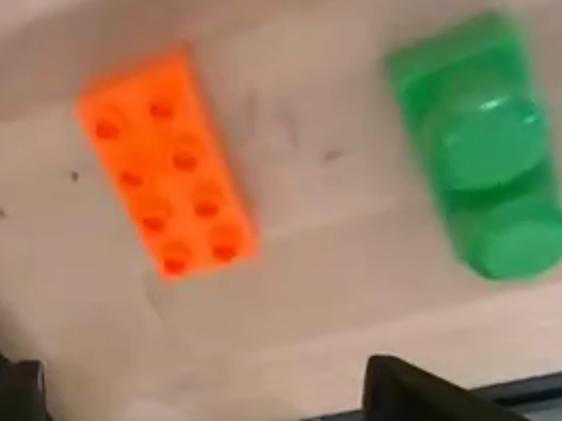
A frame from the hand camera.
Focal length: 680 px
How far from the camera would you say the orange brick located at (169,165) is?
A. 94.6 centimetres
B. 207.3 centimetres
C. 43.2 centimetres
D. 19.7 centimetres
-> D
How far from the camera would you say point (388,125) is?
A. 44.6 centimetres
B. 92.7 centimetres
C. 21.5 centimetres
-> C
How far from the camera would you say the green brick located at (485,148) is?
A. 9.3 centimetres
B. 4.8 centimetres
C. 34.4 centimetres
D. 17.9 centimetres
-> D
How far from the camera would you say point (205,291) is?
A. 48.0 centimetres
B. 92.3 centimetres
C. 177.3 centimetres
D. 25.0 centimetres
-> D
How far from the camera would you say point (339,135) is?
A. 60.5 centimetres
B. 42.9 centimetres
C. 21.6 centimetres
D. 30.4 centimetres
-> C
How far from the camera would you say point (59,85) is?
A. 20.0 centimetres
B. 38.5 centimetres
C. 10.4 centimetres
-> A
